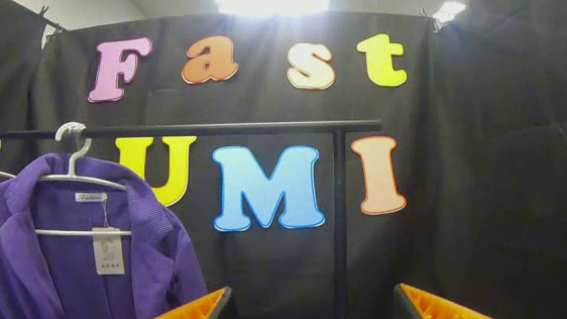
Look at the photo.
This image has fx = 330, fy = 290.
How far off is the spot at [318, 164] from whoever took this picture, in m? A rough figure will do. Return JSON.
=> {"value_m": 1.08}
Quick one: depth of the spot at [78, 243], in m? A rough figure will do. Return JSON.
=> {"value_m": 0.42}
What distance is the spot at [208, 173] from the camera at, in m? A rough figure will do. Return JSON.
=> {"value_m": 1.07}
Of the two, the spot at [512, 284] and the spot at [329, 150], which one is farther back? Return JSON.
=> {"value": "spot at [329, 150]"}
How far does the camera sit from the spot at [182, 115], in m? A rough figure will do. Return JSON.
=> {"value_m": 1.15}
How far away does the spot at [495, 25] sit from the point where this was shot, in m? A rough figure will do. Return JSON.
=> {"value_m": 0.74}
